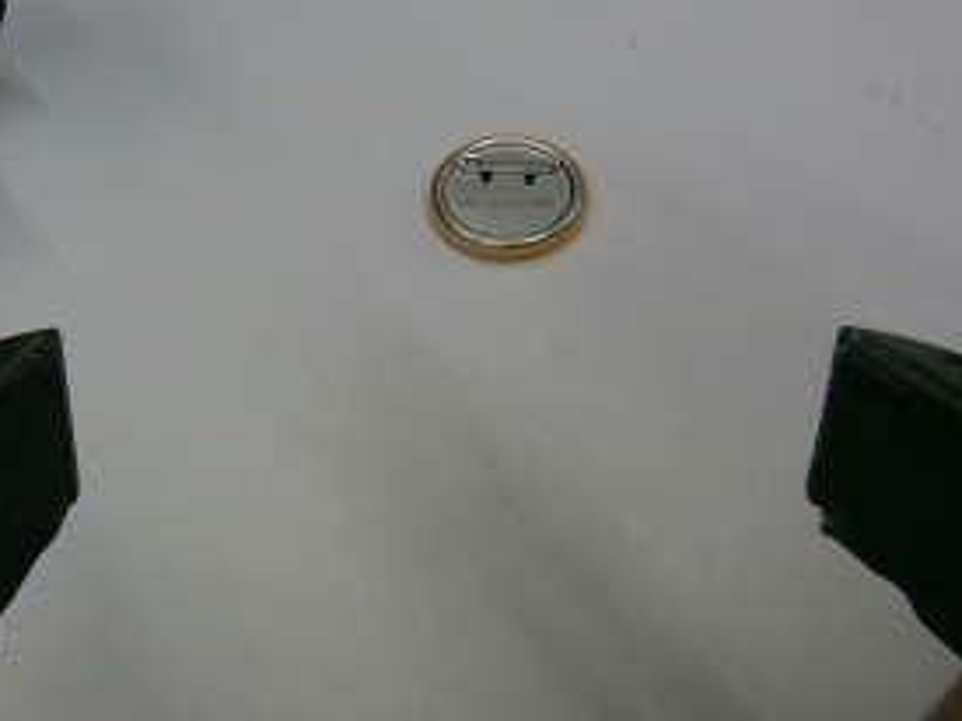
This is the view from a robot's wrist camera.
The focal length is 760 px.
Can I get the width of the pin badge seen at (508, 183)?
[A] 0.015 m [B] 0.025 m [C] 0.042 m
C
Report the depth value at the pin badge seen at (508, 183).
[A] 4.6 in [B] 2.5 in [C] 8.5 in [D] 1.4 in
C
